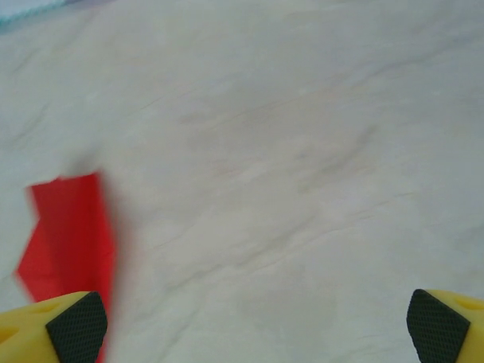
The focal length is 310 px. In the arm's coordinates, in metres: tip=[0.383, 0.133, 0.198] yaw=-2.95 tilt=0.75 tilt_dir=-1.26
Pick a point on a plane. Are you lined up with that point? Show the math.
Plane: at (70, 236)
Going straight down, the gripper lands at: (279, 289)
Error right in the image ≈ -0.182 m
Error up in the image ≈ 0.047 m
Image right, in the arm's axes = (cos(yaw), sin(yaw)) = (cos(-2.95), sin(-2.95)) = (-0.982, -0.190)
Image up, in the arm's axes = (-sin(yaw), cos(yaw)) = (0.190, -0.982)
Move = error right × image right + error up × image up = -0.182 × (-0.982, -0.190) + 0.047 × (0.190, -0.982) = (0.188, -0.012) m
New position = tip + move = (0.383, 0.133) + (0.188, -0.012) = (0.571, 0.121) m
Distance to move = √(0.188² + (-0.012)²) = 0.188 m
Lined up (within 0.02 m)? 0.188 ≥ 0.02, so no
